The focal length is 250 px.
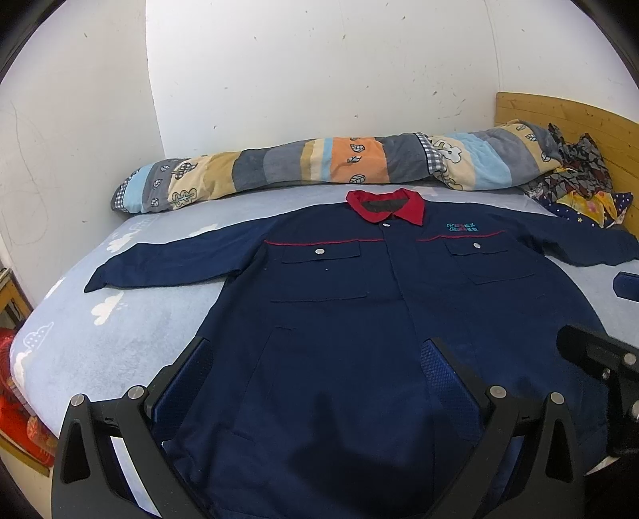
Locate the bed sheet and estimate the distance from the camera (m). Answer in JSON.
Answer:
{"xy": [120, 319], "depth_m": 0.315}

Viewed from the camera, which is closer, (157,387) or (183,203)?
(157,387)

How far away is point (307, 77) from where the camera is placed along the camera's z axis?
93.8 cm

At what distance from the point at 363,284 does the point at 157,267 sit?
413 millimetres

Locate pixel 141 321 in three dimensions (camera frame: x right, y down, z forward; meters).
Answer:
(-0.280, 0.085, 0.311)

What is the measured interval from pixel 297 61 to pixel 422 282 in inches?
47.29

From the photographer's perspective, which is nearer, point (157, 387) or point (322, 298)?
point (157, 387)

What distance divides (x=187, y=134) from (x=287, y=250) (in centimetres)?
119.7

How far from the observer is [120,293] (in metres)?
0.383

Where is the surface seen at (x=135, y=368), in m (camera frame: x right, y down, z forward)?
(-0.237, 0.132, 0.235)

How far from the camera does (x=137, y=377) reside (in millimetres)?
225

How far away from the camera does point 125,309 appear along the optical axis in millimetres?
340

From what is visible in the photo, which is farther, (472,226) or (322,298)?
(472,226)

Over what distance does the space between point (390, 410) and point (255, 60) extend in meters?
1.400

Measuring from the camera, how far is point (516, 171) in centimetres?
53.7

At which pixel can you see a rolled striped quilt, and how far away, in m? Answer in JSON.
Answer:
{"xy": [320, 164], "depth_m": 0.694}

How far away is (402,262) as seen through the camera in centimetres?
35.3

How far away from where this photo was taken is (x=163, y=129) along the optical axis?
1057 millimetres

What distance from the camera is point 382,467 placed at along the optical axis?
139 millimetres

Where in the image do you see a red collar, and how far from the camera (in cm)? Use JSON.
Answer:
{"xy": [385, 206], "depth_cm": 53.3}

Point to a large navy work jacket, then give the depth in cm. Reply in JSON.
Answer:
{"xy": [340, 319], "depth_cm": 28.0}
